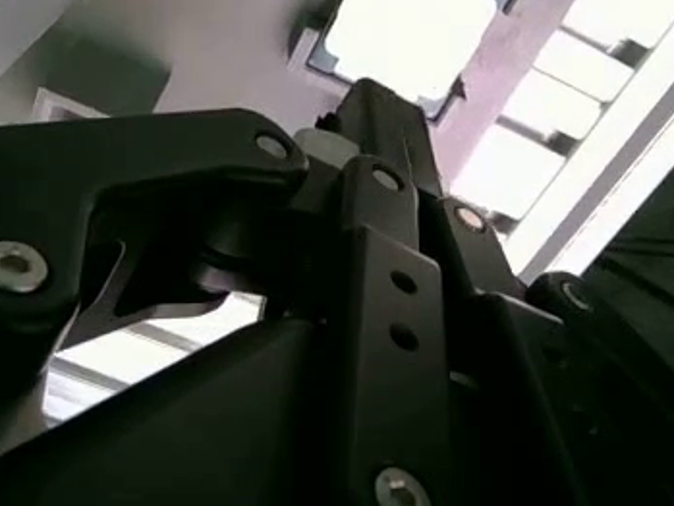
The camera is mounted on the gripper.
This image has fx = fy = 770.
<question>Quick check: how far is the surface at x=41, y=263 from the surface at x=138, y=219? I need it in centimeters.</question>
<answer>Roughly 2.4 centimeters.</answer>
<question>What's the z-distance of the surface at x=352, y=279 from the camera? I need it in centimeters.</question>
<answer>Roughly 9.3 centimeters.</answer>
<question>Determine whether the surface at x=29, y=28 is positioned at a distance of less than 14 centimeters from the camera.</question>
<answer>Nope.</answer>
